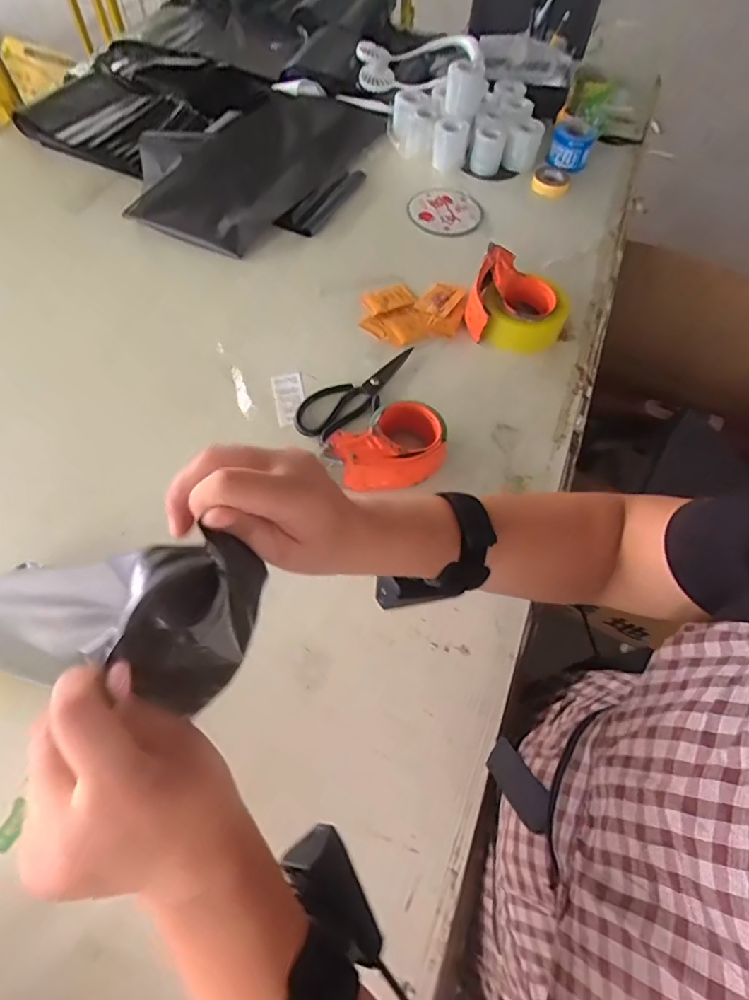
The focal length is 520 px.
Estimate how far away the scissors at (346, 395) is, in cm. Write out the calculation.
Opposite edges: (293, 424), (413, 350)
Real size across the line of sight ≈ 19.7 cm
Size in the image = √((413 − 293)² + (424 − 350)²) = 141 px
Distance = focal length × real size ÷ size in the image = 520 × 19.7 ÷ 141 = 72.7 cm
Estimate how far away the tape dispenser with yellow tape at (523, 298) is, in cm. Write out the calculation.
Opposite edges: (471, 287), (565, 325)
Real size across the line of sight ≈ 15.4 cm
Size in the image = √((565 − 471)² + (325 − 287)²) = 101 px
Distance = focal length × real size ÷ size in the image = 520 × 15.4 ÷ 101 = 79.3 cm
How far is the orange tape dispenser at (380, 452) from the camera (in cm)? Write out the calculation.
Opposite edges: (327, 449), (446, 449)
Real size across the line of sight ≈ 15.0 cm
Size in the image = 446 − 327 = 119 px
Distance = focal length × real size ÷ size in the image = 520 × 15.0 ÷ 119 = 65.5 cm
